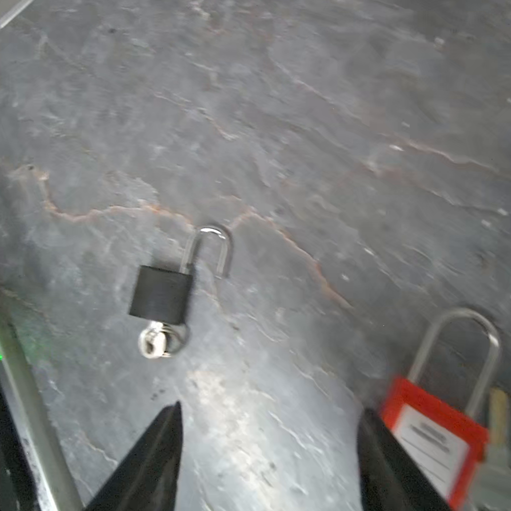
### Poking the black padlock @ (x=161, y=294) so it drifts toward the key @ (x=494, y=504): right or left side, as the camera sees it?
left

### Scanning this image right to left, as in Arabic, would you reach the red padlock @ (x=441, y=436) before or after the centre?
before

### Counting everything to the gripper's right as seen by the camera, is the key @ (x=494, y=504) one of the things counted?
yes

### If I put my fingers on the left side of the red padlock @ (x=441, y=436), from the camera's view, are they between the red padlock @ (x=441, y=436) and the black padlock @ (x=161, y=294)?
yes

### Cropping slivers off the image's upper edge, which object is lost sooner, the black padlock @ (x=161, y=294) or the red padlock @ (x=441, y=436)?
the black padlock

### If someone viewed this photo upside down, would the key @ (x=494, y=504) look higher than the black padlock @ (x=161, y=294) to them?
yes

